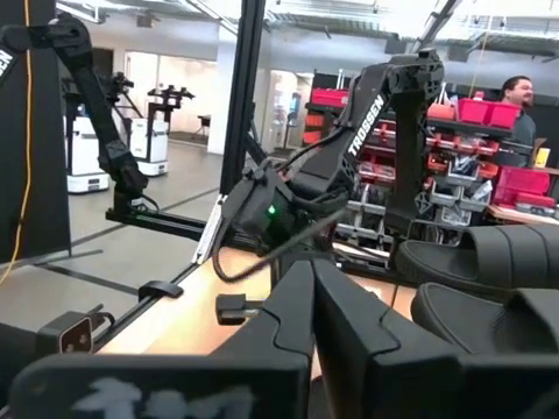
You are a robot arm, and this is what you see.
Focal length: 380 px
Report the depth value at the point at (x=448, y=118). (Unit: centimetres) 197
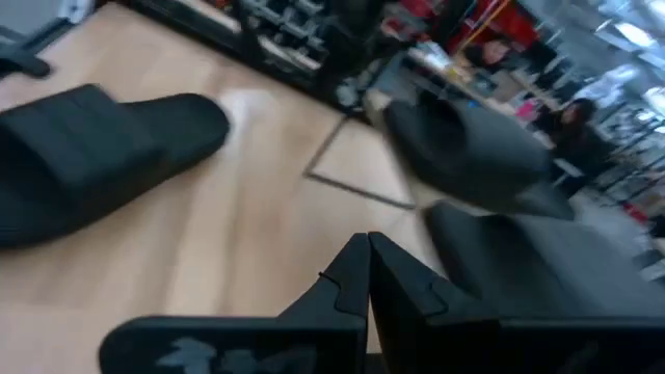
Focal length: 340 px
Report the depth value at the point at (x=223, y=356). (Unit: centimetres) 3
